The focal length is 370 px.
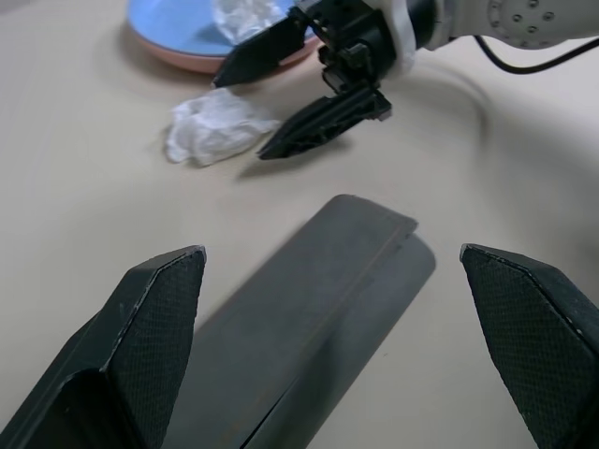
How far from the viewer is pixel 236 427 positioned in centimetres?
11.6

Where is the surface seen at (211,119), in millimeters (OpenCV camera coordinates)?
(-58, -71, 242)

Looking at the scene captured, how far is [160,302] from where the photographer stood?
0.238ft

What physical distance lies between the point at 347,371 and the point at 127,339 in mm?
112

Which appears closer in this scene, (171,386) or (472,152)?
(171,386)

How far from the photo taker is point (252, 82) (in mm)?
312

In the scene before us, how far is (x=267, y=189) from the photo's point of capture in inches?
9.41

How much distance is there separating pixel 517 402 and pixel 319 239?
10.8cm

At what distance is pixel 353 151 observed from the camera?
26.1 cm

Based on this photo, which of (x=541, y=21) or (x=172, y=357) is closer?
(x=172, y=357)

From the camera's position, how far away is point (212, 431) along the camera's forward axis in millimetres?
114

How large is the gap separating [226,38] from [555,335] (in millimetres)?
353

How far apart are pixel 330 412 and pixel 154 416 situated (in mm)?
109

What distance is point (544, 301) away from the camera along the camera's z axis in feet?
0.221

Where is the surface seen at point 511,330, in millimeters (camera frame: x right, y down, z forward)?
(46, 22, 79)

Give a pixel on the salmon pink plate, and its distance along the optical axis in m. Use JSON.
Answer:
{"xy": [192, 65], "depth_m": 0.297}

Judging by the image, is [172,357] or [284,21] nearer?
[172,357]

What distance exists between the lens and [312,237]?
178 mm
